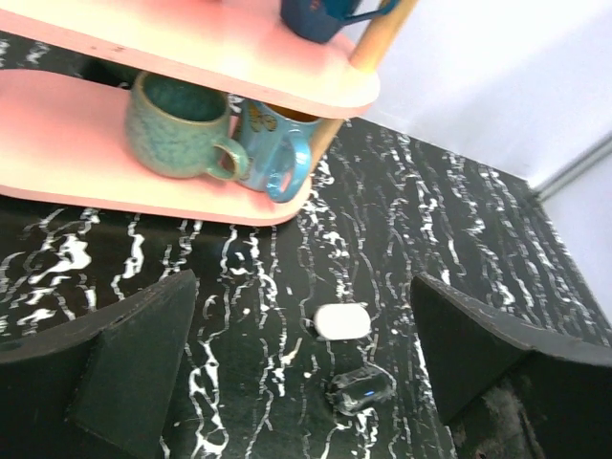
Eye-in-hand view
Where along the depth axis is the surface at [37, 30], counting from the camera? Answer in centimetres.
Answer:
Close to 23.6 centimetres.
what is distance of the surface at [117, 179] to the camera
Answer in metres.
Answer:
0.382 metres.
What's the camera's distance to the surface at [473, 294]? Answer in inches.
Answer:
Approximately 22.5 inches.
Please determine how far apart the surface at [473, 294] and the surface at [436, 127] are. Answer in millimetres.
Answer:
I'd say 369 millimetres.
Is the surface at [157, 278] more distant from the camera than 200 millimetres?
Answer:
Yes.
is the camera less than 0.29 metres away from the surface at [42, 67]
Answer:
No.
